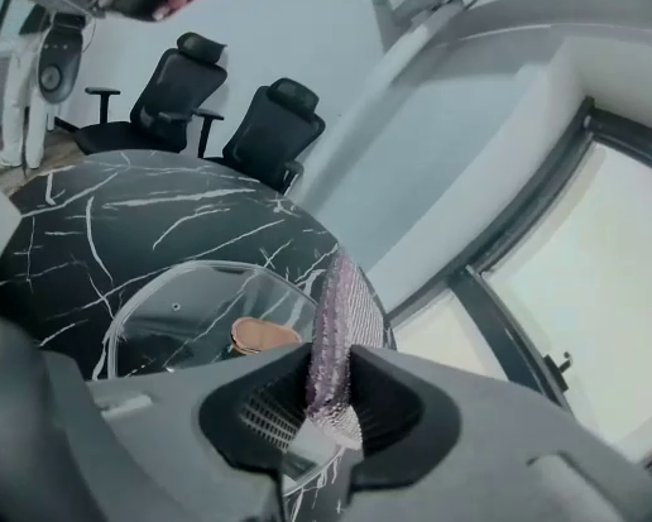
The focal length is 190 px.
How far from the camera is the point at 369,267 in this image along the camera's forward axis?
568 millimetres

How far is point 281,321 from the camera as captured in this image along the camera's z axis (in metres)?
0.286

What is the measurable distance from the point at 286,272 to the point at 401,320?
57.7cm

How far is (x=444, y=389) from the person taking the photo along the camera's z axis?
0.052m

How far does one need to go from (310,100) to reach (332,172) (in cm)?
49.2

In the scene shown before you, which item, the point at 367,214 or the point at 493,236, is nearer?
the point at 493,236

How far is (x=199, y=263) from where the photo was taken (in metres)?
0.262

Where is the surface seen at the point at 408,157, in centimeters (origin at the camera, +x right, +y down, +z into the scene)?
(31.1, -38.8, 61.6)

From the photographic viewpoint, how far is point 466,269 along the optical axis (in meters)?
0.564

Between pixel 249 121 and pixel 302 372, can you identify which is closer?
pixel 302 372

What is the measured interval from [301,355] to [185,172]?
51.5 cm

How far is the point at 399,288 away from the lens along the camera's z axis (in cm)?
65.0

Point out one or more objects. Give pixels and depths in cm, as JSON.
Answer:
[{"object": "scourer", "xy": [335, 329], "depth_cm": 10.4}]

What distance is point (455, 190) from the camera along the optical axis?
41.3cm

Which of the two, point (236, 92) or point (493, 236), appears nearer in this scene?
point (493, 236)

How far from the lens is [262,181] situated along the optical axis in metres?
1.226

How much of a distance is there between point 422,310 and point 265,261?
64.4cm

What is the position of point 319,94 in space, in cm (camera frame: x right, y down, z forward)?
(-5.7, -112.2, 101.2)
